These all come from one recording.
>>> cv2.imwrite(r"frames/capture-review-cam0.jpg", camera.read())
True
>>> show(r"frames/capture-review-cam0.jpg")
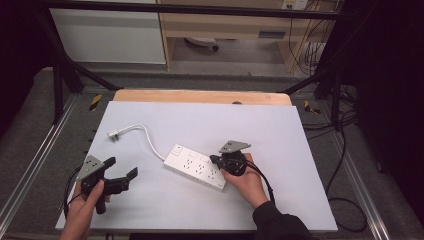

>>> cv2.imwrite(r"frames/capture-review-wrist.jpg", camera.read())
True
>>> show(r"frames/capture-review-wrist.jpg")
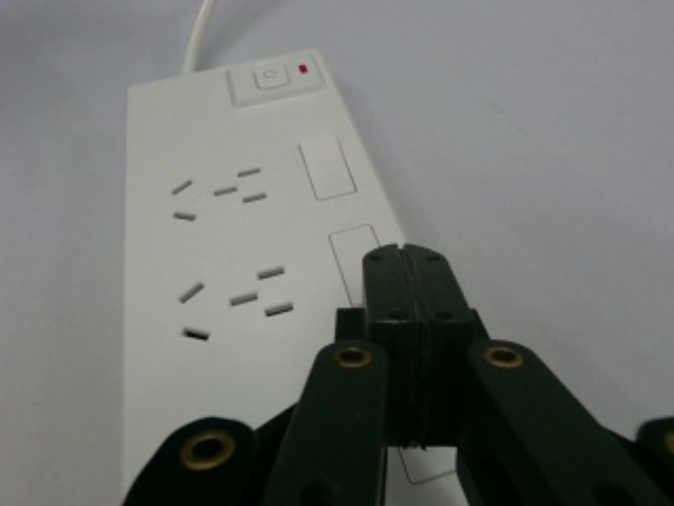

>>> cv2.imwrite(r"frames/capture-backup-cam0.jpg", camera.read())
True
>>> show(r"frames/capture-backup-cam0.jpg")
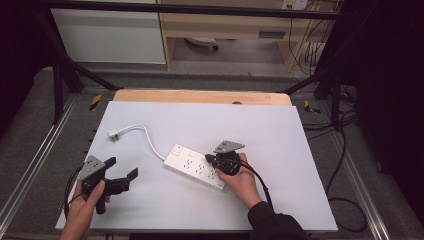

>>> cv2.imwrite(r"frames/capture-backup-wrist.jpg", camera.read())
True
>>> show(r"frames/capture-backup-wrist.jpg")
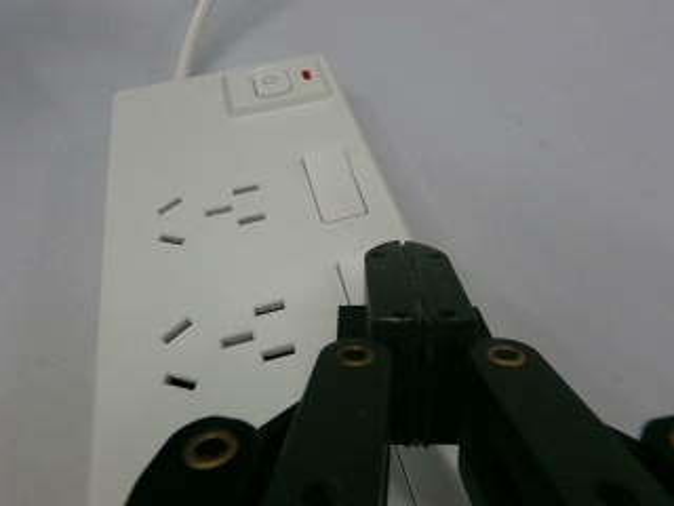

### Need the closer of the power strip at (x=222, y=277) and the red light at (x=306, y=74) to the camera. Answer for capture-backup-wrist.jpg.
power strip

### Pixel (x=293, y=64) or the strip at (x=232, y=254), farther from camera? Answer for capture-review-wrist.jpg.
pixel (x=293, y=64)

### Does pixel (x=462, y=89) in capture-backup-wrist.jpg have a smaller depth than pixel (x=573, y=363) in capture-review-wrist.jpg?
No.

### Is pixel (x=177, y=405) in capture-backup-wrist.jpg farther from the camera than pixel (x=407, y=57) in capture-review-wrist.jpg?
No.

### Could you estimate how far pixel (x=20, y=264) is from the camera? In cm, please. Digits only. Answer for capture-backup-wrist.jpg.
16.3

